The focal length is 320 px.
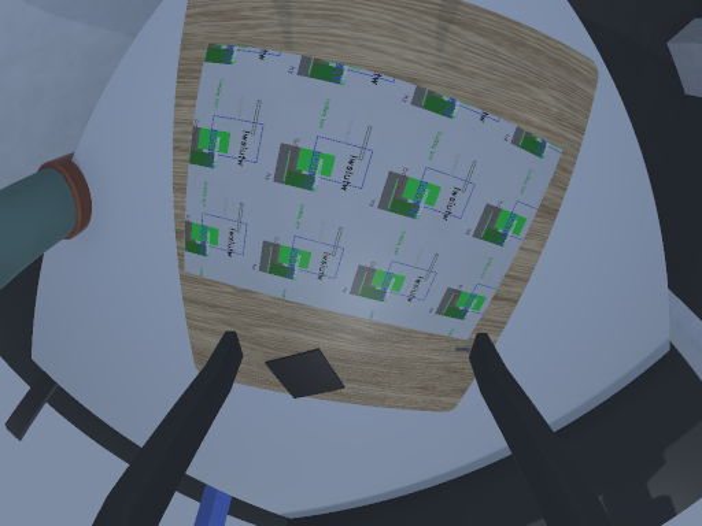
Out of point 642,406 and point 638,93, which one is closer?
point 642,406

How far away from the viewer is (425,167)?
0.764 ft

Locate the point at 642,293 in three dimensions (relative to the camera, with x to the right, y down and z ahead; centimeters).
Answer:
(36.6, 3.9, 28.3)

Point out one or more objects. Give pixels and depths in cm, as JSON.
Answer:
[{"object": "tile", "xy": [306, 374], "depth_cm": 34.5}]

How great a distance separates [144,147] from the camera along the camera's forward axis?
0.227 meters

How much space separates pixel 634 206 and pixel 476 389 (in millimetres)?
283

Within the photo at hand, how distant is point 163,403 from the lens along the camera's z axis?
0.412 m

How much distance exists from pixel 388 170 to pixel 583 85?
187mm

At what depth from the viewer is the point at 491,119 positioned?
0.211 meters

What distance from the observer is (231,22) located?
0.590 feet

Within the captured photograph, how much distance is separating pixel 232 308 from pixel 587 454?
22.33 inches

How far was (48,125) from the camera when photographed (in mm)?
386

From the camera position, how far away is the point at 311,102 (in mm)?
212

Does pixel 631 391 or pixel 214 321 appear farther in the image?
pixel 631 391

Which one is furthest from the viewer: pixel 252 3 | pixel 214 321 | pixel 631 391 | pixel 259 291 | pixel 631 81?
pixel 631 81

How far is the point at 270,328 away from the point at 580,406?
0.492 m

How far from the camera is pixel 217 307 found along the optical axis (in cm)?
30.7

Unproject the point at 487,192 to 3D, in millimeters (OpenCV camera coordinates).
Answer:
(111, -57, 239)
